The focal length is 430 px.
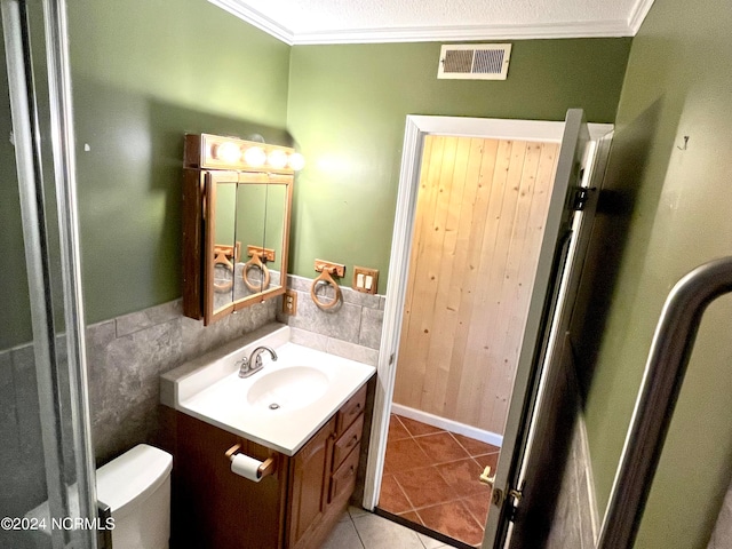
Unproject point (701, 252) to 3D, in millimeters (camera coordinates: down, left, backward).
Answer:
(-33, -496, -633)

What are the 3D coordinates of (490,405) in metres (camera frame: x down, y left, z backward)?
(0.94, -0.89, -3.06)

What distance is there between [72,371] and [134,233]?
0.82 meters

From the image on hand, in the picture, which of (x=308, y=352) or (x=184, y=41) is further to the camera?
(x=308, y=352)

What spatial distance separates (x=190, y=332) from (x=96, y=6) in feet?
3.95

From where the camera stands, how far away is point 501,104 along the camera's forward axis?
1830 millimetres

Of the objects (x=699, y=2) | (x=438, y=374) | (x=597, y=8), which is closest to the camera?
(x=699, y=2)

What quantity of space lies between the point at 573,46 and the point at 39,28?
69.0 inches

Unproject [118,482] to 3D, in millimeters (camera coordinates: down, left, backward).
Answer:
(703, 838, -1449)

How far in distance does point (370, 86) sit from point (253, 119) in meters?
0.57

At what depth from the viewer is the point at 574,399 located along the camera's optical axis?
1396mm

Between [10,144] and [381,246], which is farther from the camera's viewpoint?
[381,246]

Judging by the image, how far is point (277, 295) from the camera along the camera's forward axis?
2.31 metres

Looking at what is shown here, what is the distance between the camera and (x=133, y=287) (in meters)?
1.56

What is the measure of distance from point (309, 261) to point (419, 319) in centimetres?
117

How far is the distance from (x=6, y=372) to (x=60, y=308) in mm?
217

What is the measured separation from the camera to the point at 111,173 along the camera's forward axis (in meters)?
1.42

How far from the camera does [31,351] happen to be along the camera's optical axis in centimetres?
83

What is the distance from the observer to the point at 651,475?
414 millimetres

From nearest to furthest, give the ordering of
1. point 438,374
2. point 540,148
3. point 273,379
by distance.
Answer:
1. point 273,379
2. point 540,148
3. point 438,374

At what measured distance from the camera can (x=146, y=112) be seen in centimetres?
150

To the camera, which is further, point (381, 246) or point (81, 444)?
point (381, 246)

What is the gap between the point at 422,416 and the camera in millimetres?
3285
